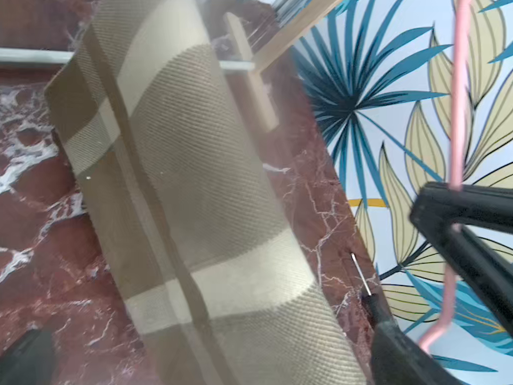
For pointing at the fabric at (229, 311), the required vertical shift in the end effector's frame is down.
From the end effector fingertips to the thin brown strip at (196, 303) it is 15.3 centimetres.
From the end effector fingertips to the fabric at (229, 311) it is 12.6 centimetres.
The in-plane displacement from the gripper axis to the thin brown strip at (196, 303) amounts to 0.9 centimetres left and 11.0 centimetres down.
